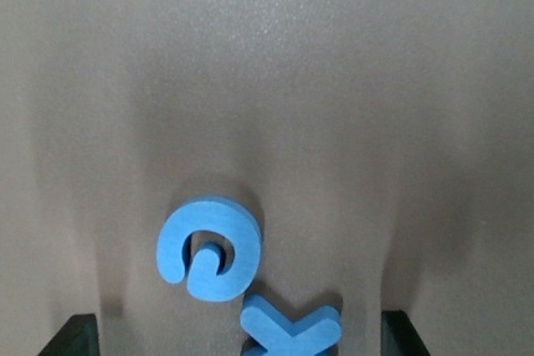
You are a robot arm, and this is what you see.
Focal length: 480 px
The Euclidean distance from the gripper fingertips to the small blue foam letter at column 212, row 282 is 1.0 inches.
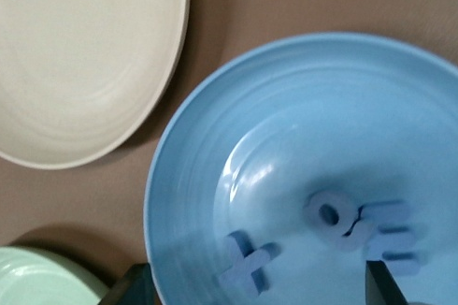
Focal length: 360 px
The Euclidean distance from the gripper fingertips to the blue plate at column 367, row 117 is 3.6 inches.
